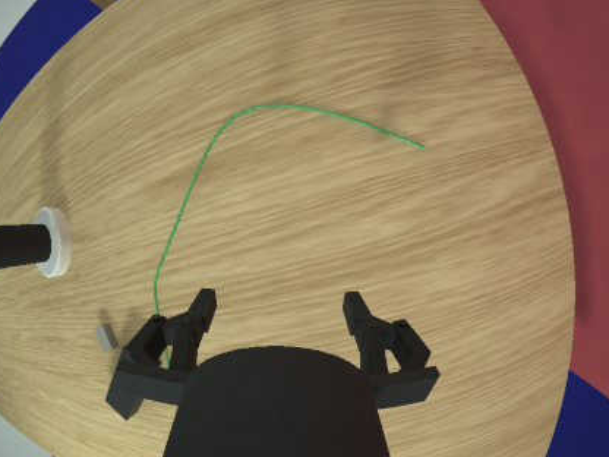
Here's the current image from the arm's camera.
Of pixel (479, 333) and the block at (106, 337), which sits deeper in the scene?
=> The block at (106, 337).
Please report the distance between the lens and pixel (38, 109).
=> 10.1 in.
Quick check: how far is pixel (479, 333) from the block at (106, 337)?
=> 14.5 in.
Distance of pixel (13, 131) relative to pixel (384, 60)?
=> 24.0 in.
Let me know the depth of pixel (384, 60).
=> 7.6 in.
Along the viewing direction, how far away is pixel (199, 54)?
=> 8.5 in.
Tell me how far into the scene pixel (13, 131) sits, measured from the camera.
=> 10.7 in.
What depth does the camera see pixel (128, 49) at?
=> 9.0 in.
